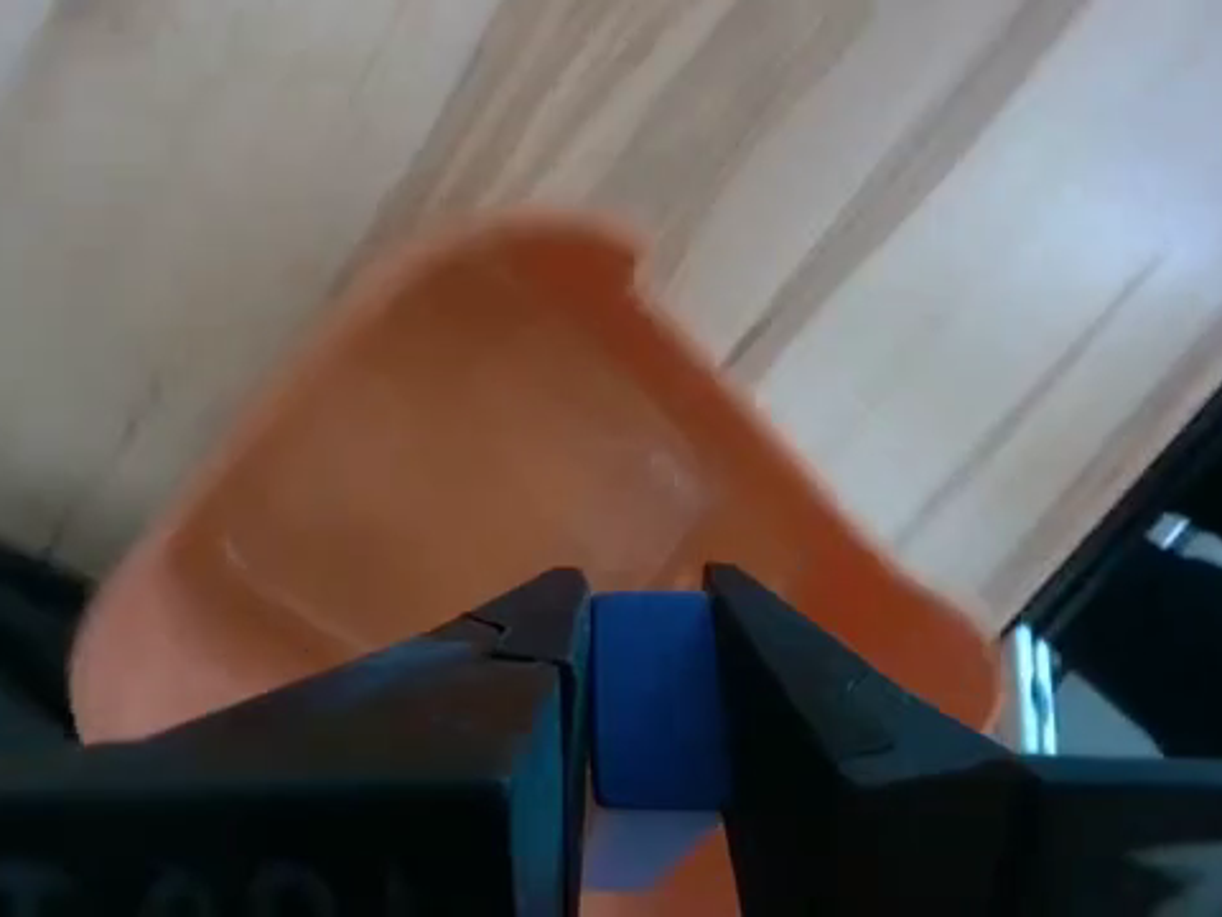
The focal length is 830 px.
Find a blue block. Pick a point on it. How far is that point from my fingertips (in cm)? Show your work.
Where the fingertips would meet: at (637, 612), depth ≈ 11.0 cm
Blue block: at (658, 691), depth ≈ 8.1 cm
Ahead = object depth - fingertip depth = 8.1 - 11.0 = -2.9 cm
Right of the fingertips ≈ -0.1 cm
Down from the fingertips ≈ 0.3 cm
Total distance = sqrt(ahead^2 + right^2 + down^2) = sqrt((-2.9)^2 + (-0.1)^2 + 0.3^2) = 2.9 cm
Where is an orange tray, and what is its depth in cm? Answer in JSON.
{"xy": [505, 434], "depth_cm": 16.9}
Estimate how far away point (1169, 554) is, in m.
0.25
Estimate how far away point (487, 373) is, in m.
0.16
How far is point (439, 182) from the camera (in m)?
0.15
